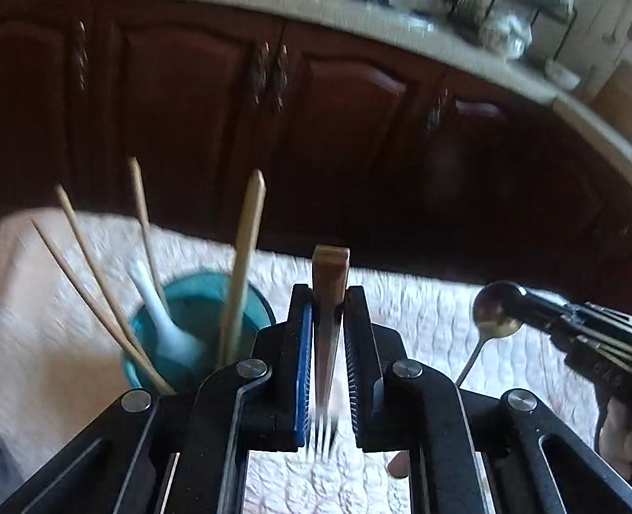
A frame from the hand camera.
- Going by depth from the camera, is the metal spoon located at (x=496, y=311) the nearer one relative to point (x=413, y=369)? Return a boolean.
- false
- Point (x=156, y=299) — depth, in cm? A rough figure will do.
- Roughly 27 cm from the viewpoint.
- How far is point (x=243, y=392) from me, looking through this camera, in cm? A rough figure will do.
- 8 cm from the camera.
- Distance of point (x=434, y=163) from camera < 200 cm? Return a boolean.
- true
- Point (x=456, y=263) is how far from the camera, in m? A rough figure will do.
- It's roughly 1.31 m from the lens.
